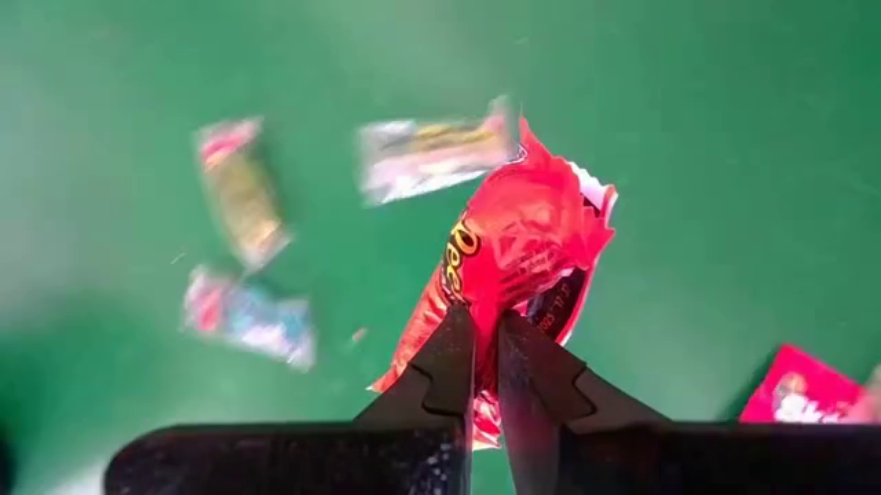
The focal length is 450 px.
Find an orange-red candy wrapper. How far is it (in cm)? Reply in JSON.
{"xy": [530, 234], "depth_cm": 9.8}
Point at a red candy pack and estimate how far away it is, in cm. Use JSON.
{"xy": [805, 393], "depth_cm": 21.8}
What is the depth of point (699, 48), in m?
0.20
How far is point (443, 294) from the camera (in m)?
0.11
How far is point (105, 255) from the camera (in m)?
0.24
